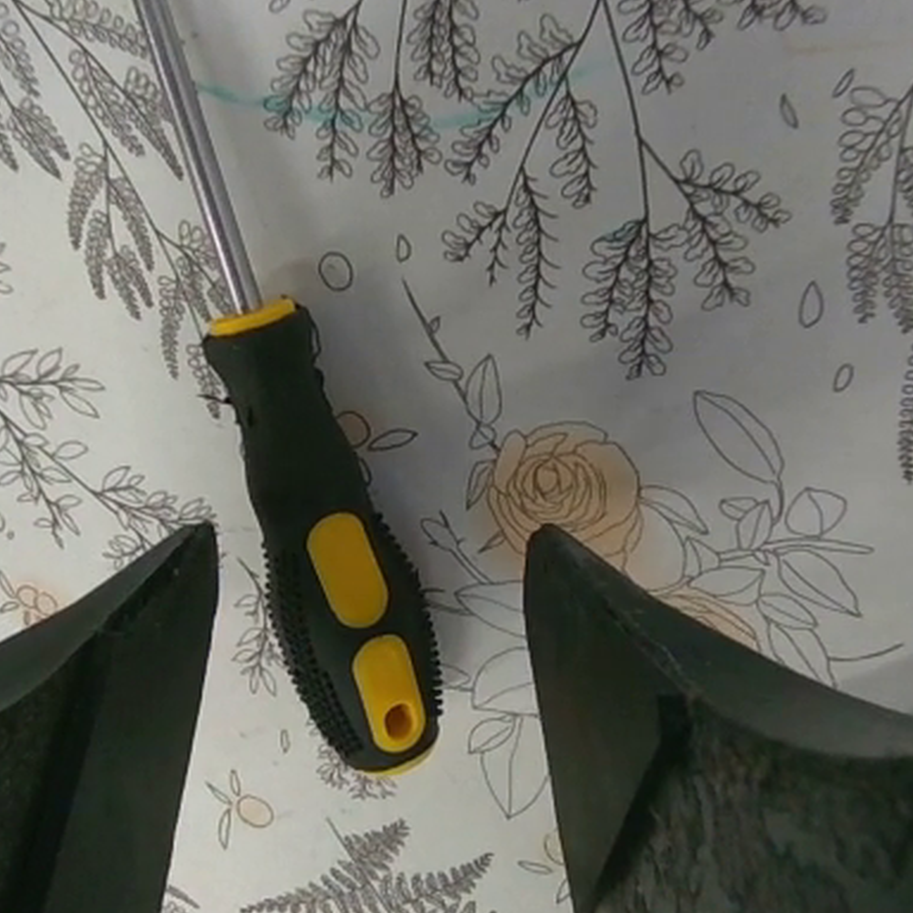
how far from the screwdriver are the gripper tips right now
Approx. 1.3cm.
